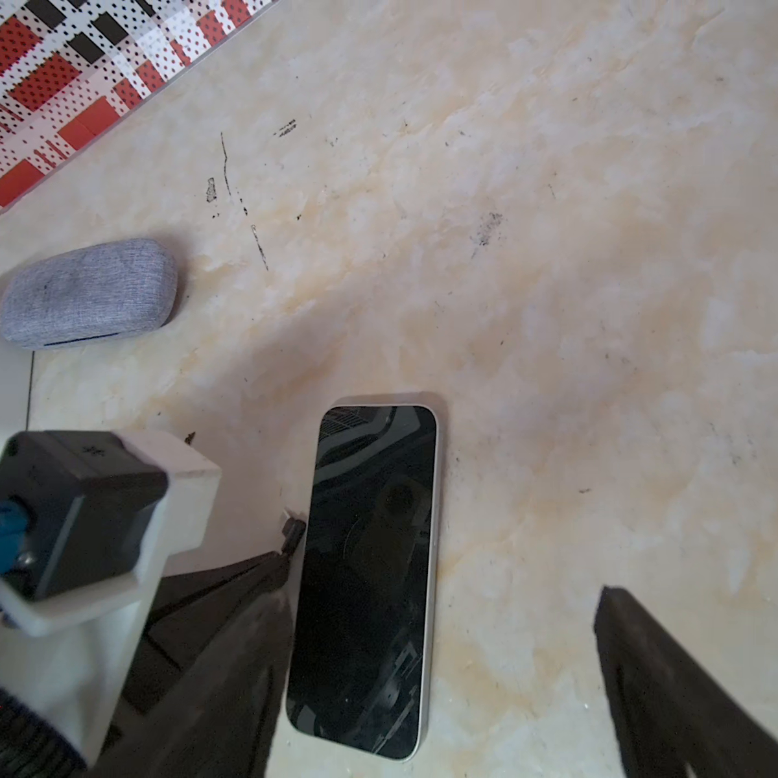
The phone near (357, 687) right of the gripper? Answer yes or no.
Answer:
No.
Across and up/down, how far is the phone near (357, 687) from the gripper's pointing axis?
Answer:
Left: 0.039 m, down: 0.123 m.
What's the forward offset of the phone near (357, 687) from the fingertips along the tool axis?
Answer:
Approx. 0.060 m.
